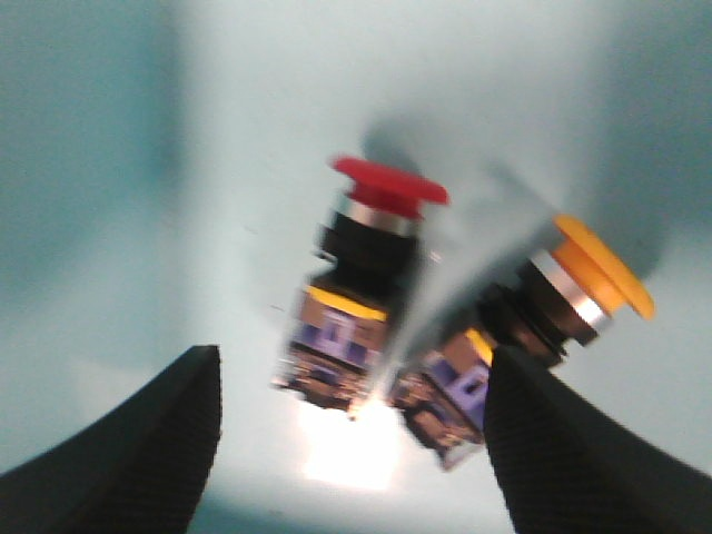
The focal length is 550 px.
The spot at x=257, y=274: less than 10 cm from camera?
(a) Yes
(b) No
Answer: (b) No
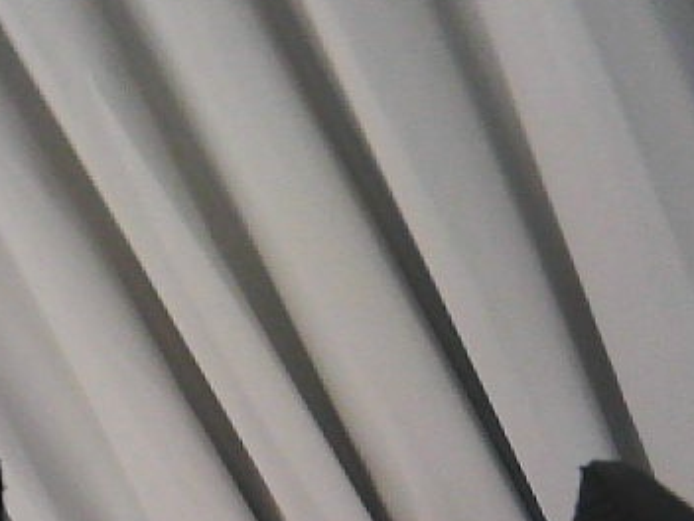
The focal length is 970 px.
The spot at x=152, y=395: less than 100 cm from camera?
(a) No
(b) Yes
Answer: (b) Yes
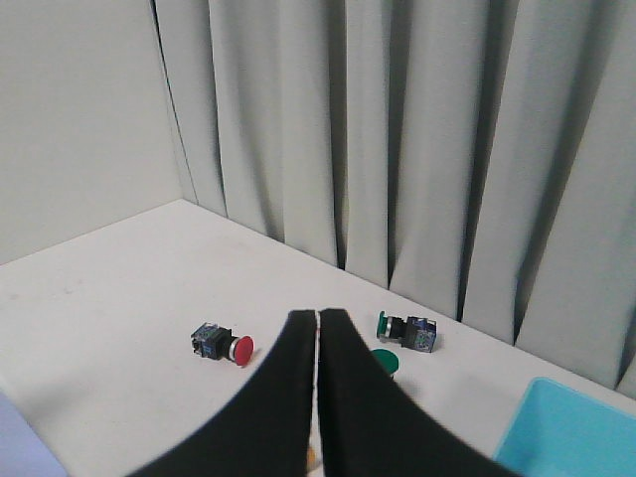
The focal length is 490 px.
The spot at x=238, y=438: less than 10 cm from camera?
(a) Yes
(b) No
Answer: (a) Yes
